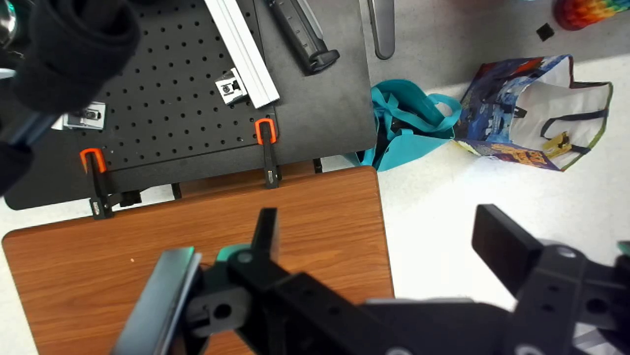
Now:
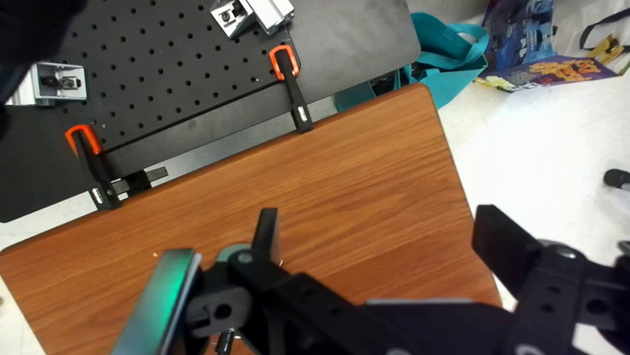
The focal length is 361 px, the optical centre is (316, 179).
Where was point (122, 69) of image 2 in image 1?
[136, 111]
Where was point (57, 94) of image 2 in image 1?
[80, 123]
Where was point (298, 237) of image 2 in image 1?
hidden
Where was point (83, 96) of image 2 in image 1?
[101, 127]
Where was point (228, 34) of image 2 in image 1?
[225, 102]
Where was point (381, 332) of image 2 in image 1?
on the gripper
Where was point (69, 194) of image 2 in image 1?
[74, 197]
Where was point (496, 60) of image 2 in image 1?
[467, 130]
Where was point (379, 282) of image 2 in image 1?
hidden
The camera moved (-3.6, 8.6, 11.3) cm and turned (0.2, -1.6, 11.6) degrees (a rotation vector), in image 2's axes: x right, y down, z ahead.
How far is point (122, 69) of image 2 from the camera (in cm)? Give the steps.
Match in image 1: (136, 111)
Lens distortion: small
With the camera's turn undone = (136, 111) rotated by (-0.2, 1.6, -11.6) degrees = (139, 149)
Shift in y = 149 − 69 = 80 px
Pixels from centre = 149 − 179 = -30 px
Depth = (focal length × move down − pixels from centre × move ahead) ÷ shift = (361 × 8.6 − (-30) × 11.3) ÷ 80 = (3104.6 − (-339)) ÷ 80 = 3443.6 ÷ 80 = 43.0 cm
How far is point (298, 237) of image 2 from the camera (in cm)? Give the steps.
Match in image 1: hidden, so can't triangulate
Estimated depth ≈ 46.8 cm
